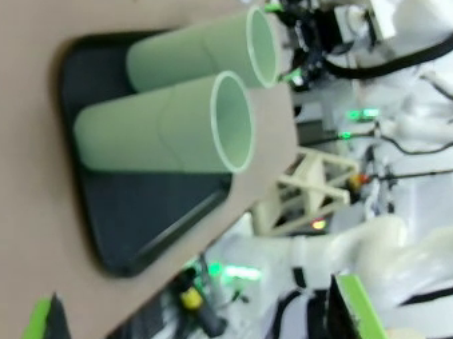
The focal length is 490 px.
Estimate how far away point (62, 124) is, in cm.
46.7
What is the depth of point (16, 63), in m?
0.42
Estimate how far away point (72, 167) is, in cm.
47.3
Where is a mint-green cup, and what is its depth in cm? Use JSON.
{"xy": [189, 127], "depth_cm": 39.3}
